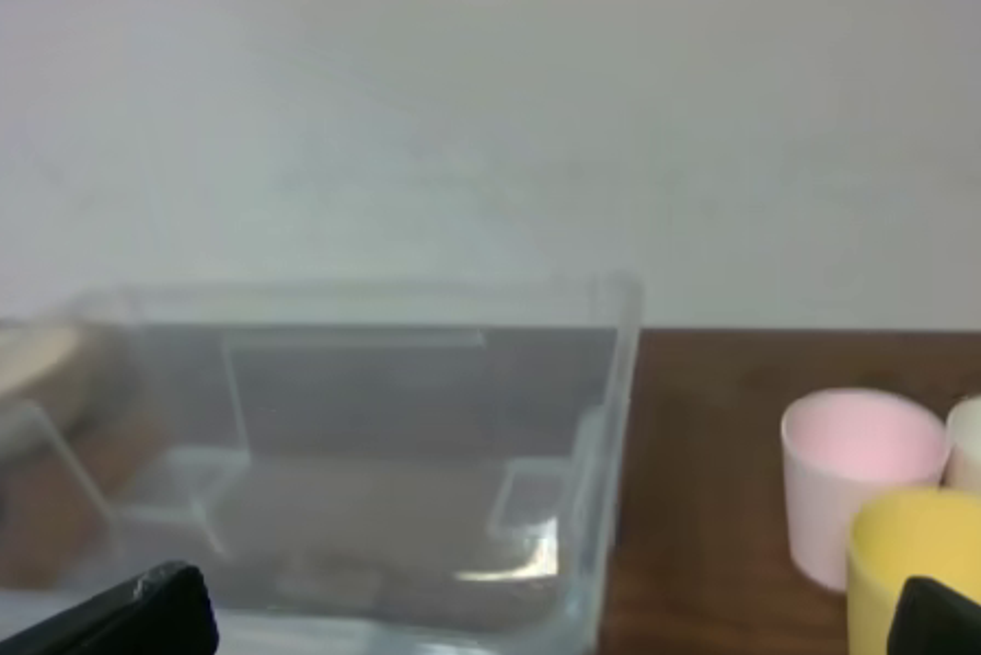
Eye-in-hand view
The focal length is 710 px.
Is the pink cup less than 14 centimetres from the gripper's fingertips? Answer: no
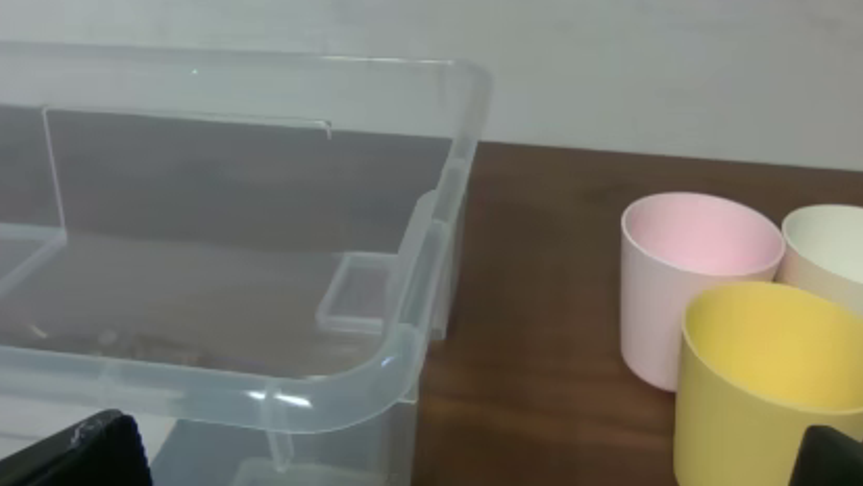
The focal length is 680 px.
Is the pink cup less than 40 centimetres from the gripper's fingertips? Answer: yes
